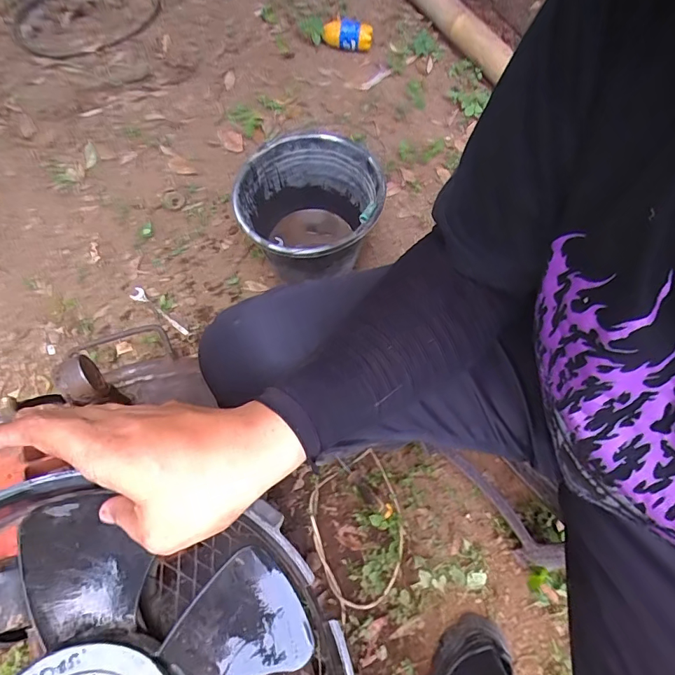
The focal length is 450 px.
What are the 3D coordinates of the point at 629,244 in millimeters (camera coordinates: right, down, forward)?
(149, -48, 230)

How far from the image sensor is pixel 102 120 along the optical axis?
106.2cm

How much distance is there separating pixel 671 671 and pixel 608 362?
270mm

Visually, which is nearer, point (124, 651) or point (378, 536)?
point (124, 651)

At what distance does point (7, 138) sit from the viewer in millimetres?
1025

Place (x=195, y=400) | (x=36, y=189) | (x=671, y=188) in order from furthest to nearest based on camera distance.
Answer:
(x=36, y=189) → (x=195, y=400) → (x=671, y=188)

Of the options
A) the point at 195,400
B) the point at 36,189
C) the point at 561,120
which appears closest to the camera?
the point at 561,120

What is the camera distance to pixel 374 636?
2.366 feet

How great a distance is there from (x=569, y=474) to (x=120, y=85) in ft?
3.95

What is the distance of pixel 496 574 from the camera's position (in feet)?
2.50

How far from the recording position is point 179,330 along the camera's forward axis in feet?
3.03

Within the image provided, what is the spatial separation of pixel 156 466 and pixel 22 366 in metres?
0.80

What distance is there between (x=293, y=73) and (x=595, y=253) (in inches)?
39.34

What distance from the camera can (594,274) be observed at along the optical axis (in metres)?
0.26

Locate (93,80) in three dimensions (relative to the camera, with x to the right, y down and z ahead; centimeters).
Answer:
(-59.0, -62.0, 108.8)

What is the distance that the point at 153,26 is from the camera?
0.98 m

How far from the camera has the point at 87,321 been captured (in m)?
0.93

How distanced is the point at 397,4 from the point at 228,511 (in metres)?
1.14

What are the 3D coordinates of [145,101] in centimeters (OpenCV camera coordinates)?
(-45.2, -55.6, 105.8)

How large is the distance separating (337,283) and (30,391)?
744mm

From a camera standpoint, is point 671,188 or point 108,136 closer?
point 671,188

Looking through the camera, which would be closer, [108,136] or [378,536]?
[378,536]

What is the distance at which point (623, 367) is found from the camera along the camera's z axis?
0.870 ft
